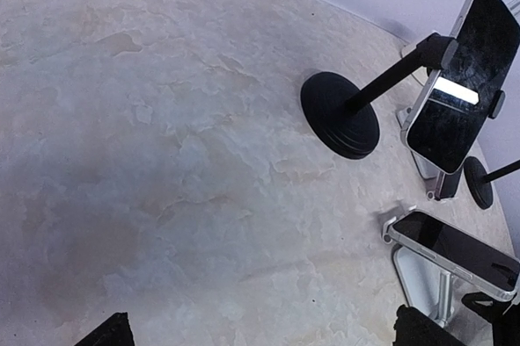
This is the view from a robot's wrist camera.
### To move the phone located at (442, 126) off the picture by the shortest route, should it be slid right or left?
Right

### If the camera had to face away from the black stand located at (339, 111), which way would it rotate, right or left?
Left

